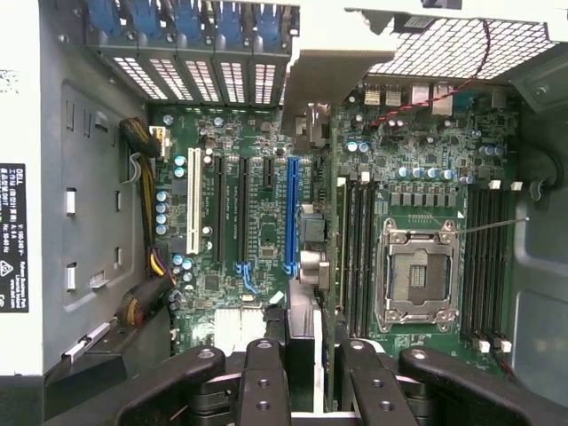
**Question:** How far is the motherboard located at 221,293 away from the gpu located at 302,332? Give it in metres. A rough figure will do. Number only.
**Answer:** 0.19

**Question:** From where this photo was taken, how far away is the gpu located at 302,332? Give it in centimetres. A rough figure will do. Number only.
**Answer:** 12

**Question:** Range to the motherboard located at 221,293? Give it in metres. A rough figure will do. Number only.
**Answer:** 0.30

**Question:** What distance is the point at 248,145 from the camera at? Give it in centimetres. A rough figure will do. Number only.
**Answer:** 30

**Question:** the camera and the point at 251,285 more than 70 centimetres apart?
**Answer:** nope

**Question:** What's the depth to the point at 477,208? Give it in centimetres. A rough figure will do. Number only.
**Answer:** 31

